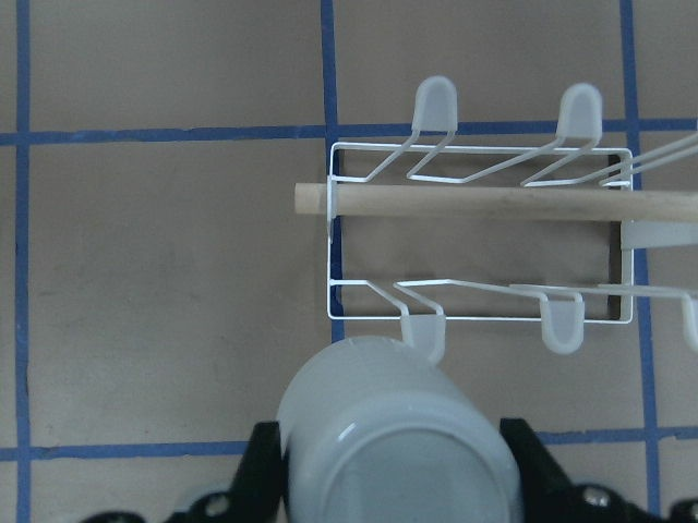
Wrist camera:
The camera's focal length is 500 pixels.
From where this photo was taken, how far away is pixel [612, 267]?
About 39.1cm from the camera.
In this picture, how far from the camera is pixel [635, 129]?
It's about 39.5cm away.
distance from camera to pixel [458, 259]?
Somewhere near 38.9cm.
